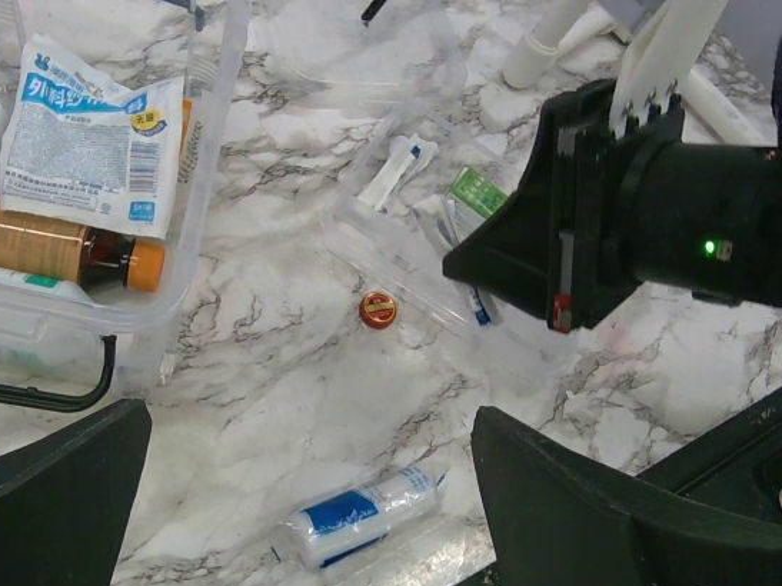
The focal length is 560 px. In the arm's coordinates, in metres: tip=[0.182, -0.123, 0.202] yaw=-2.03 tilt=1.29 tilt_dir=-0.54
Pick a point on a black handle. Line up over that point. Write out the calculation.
Black handle: pixel (25, 396)
Where the gripper would land: (223, 509)
Gap right in the picture ≈ -0.096 m
Gap up in the picture ≈ 0.035 m
Picture right, in the arm's axes = (cos(yaw), sin(yaw)) = (cos(-2.03), sin(-2.03)) = (-0.443, -0.896)
Picture up, in the arm's axes = (-sin(yaw), cos(yaw)) = (0.896, -0.443)
Move = gap right * picture right + gap up * picture up = -0.096 * (-0.443, -0.896) + 0.035 * (0.896, -0.443) = (0.074, 0.071) m
Goal = tip + move = (0.182, -0.123) + (0.074, 0.071) = (0.256, -0.052) m
Distance to move = sqrt(0.074^2 + 0.071^2) = 0.103 m
Lined up before the move (within 0.02 m)? 0.103 >= 0.02, so no
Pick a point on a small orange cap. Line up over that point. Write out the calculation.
Small orange cap: pixel (376, 306)
Where the gripper would land: (223, 509)
Gap right in the picture ≈ 0.094 m
Gap up in the picture ≈ 0.138 m
Picture right, in the arm's axes = (cos(yaw), sin(yaw)) = (cos(-2.03), sin(-2.03)) = (-0.443, -0.896)
Picture up, in the arm's axes = (-sin(yaw), cos(yaw)) = (0.896, -0.443)
Move = gap right * picture right + gap up * picture up = 0.094 * (-0.443, -0.896) + 0.138 * (0.896, -0.443) = (0.082, -0.145) m
Goal = tip + move = (0.182, -0.123) + (0.082, -0.145) = (0.264, -0.268) m
Distance to move = sqrt(0.082^2 + (-0.145)^2) = 0.167 m
Lined up before the move (within 0.02 m)? 0.167 >= 0.02, so no
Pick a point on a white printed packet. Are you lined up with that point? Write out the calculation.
White printed packet: pixel (82, 135)
Where the gripper would land: (223, 509)
Gap right in the picture ≈ -0.099 m
Gap up in the picture ≈ 0.189 m
Picture right, in the arm's axes = (cos(yaw), sin(yaw)) = (cos(-2.03), sin(-2.03)) = (-0.443, -0.896)
Picture up, in the arm's axes = (-sin(yaw), cos(yaw)) = (0.896, -0.443)
Move = gap right * picture right + gap up * picture up = -0.099 * (-0.443, -0.896) + 0.189 * (0.896, -0.443) = (0.213, 0.005) m
Goal = tip + move = (0.182, -0.123) + (0.213, 0.005) = (0.395, -0.118) m
Distance to move = sqrt(0.213^2 + 0.005^2) = 0.213 m
Lined up (within 0.02 m)? 0.213 >= 0.02, so no
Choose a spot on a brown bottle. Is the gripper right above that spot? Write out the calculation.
Brown bottle: pixel (60, 246)
Where the gripper would land: (223, 509)
Gap right in the picture ≈ -0.102 m
Gap up in the picture ≈ 0.127 m
Picture right, in the arm's axes = (cos(yaw), sin(yaw)) = (cos(-2.03), sin(-2.03)) = (-0.443, -0.896)
Picture up, in the arm's axes = (-sin(yaw), cos(yaw)) = (0.896, -0.443)
Move = gap right * picture right + gap up * picture up = -0.102 * (-0.443, -0.896) + 0.127 * (0.896, -0.443) = (0.159, 0.035) m
Goal = tip + move = (0.182, -0.123) + (0.159, 0.035) = (0.341, -0.088) m
Distance to move = sqrt(0.159^2 + 0.035^2) = 0.163 m
Lined up (within 0.02 m)? 0.163 >= 0.02, so no
